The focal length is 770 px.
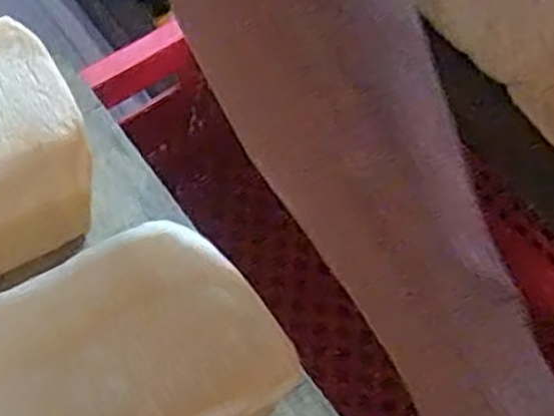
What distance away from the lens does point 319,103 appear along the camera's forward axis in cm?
28.0

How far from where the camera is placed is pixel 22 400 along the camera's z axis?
300 mm

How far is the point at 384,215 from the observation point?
0.907 feet

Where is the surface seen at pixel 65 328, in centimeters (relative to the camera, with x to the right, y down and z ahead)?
(-9.0, 5.1, 31.8)

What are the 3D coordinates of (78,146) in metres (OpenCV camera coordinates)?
(-0.099, -0.031, 0.376)

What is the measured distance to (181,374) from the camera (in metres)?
0.322

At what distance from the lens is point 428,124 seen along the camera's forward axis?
27.9 cm

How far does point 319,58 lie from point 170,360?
13.6 centimetres

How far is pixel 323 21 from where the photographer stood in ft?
0.894

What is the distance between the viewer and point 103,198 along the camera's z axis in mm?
470

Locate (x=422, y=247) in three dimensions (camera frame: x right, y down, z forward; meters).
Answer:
(0.044, 0.013, 0.270)

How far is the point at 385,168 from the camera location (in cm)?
27.5

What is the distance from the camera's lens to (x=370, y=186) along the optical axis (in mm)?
277
